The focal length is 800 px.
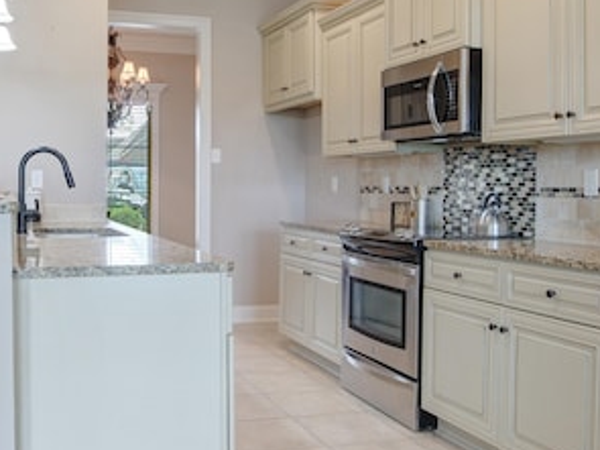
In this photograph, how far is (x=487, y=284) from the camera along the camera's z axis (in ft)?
10.1

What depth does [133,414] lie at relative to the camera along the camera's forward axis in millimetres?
2217

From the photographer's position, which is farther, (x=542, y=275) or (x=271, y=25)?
(x=271, y=25)

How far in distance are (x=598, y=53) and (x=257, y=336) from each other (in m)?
3.48

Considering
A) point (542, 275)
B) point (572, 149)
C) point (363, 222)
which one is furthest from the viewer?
point (363, 222)

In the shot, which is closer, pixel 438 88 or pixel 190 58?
pixel 438 88

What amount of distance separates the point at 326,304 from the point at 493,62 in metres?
1.79

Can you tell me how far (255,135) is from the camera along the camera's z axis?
20.2 ft

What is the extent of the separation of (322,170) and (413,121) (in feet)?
6.79

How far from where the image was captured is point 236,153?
612 cm

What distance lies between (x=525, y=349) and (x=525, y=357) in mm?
29

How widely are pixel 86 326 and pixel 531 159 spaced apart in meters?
2.30

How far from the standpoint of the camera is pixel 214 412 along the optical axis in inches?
90.5

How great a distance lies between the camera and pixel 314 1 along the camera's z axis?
5.31 meters

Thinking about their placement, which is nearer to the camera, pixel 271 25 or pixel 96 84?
pixel 96 84

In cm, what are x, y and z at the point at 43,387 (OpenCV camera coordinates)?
(-68, 43, 213)

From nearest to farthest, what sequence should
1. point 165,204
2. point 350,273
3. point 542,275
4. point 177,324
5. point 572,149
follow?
1. point 177,324
2. point 542,275
3. point 572,149
4. point 350,273
5. point 165,204

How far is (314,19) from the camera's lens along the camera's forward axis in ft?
17.5

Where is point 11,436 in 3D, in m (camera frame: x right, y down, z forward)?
(-0.74, 0.54, 2.05)

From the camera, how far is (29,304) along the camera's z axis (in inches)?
83.3

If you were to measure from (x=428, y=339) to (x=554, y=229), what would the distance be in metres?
0.73

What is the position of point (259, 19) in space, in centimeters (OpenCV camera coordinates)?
(-31, -158, 618)

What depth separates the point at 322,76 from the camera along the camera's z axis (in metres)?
5.29
